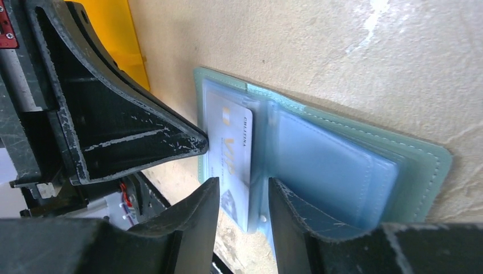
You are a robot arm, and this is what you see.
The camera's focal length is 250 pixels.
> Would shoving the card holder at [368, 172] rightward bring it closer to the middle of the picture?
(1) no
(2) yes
1
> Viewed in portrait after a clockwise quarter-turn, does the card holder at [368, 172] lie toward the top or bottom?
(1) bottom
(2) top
1
